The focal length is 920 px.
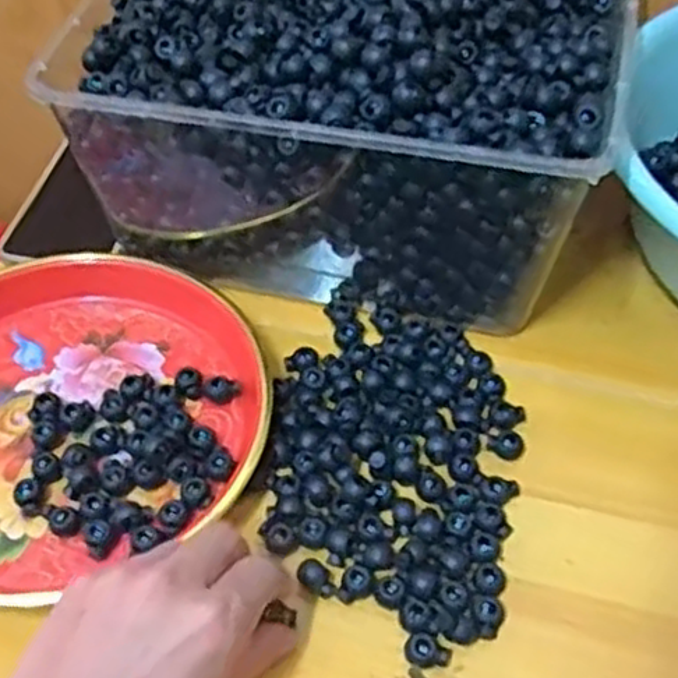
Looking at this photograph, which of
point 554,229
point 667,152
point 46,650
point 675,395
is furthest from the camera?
point 667,152

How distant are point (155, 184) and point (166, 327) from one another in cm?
8.8

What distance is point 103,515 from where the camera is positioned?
0.451 metres

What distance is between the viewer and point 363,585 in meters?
0.435

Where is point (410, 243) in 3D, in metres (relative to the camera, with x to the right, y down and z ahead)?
(0.037, -0.050, 0.489)

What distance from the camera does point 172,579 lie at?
354mm

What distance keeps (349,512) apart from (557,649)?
114 mm

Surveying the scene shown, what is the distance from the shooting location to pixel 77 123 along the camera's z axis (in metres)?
0.482

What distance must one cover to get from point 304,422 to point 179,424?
0.218 feet

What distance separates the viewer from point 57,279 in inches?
21.68

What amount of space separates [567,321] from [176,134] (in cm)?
24.5

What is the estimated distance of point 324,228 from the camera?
49.1 cm

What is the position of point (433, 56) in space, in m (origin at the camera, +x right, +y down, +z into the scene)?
(0.044, -0.133, 0.440)

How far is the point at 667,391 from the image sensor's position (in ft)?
1.683

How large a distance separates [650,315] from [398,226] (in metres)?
0.169

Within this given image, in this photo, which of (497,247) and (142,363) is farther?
(142,363)

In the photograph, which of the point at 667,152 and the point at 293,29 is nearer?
the point at 293,29

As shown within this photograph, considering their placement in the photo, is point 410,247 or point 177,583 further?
point 410,247

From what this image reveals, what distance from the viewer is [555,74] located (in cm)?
47.0

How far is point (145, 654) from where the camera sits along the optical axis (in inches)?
13.26

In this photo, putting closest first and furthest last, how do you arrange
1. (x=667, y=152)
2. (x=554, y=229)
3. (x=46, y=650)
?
(x=46, y=650)
(x=554, y=229)
(x=667, y=152)

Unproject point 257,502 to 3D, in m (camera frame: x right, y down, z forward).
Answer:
(-0.042, 0.084, 0.465)

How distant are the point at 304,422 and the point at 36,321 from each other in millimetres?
178
